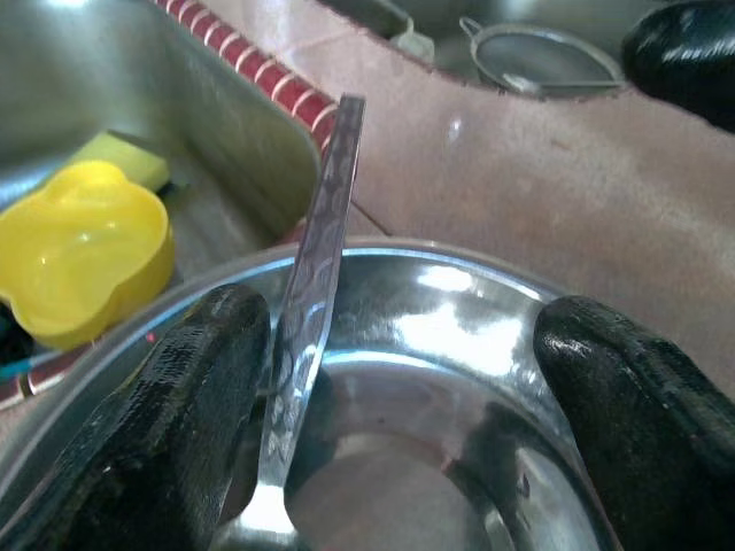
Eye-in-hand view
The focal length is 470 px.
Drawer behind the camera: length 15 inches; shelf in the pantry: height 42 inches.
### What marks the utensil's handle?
It has a repeating pattern of curved shapes.

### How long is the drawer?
15 inches

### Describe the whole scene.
A shiny metal bowl sits on a pinkish-tan counter, with a patterned metal utensil in it and black gripper fingers on either side. On the left is a metal sink holding a yellow scalloped bowl and a yellow sponge. A round mesh strainer lies in another basin at the top.

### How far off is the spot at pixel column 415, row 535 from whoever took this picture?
115 mm

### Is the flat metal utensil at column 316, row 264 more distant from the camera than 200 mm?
no

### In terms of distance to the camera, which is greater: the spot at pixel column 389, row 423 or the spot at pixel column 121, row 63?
the spot at pixel column 121, row 63

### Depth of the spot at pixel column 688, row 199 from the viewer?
199 mm

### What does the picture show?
A metal utensil stands in a shiny metal bowl between two black gripper fingers, beside a kitchen sink.

